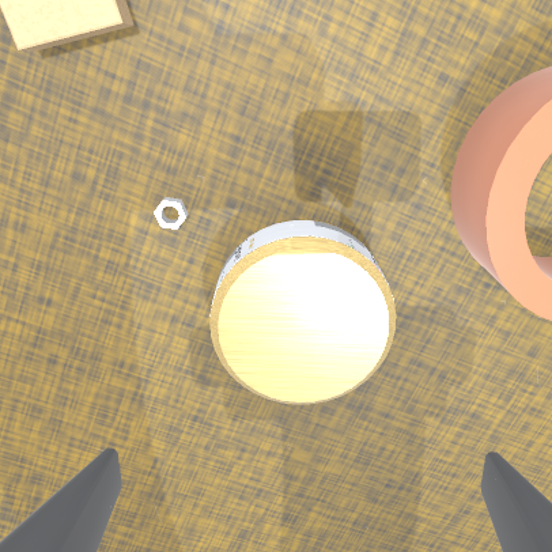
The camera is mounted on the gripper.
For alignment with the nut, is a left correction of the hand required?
Yes.
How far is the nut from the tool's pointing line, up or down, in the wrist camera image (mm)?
Move 36 mm up.
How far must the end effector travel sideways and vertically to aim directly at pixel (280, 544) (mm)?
You'd go 16 mm left and 173 mm down.
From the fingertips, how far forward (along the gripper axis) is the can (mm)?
Looks like 102 mm.
